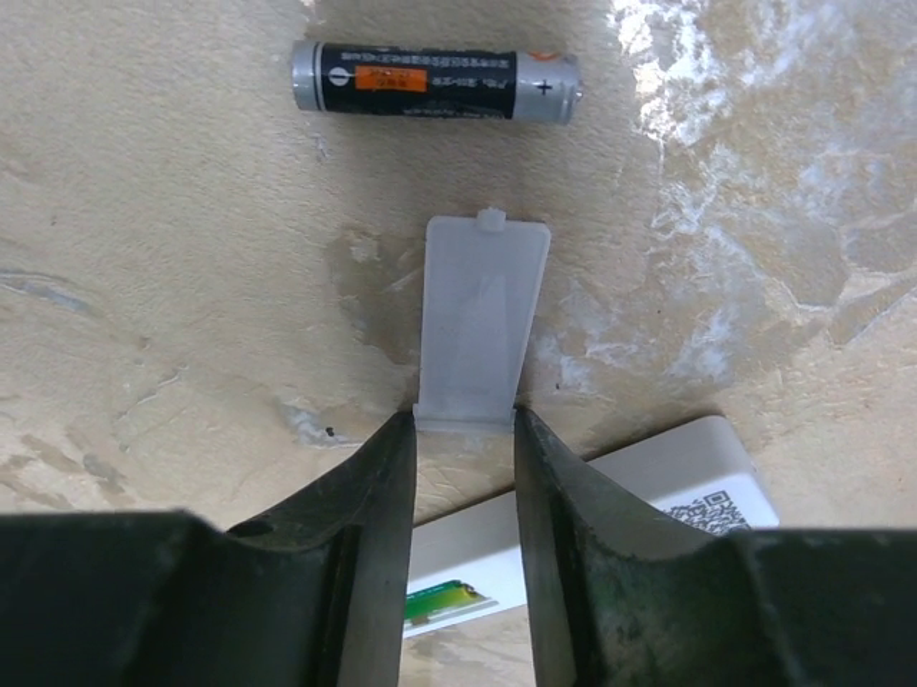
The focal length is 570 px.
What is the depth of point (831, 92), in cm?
9.1
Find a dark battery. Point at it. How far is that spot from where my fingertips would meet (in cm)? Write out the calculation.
Where the fingertips would meet: at (464, 420), depth ≈ 14.9 cm
Dark battery: at (358, 79), depth ≈ 8.1 cm
Forward = object depth − fingertip depth = 8.1 − 14.9 = -6.8 cm
Right of the fingertips ≈ -1.5 cm
Down from the fingertips ≈ -5.7 cm
Distance = √(forward² + right² + down²) = √((-6.8)² + (-1.5)² + (-5.7)²) = 9.0 cm
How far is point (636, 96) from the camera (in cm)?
9.2
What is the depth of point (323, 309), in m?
0.123
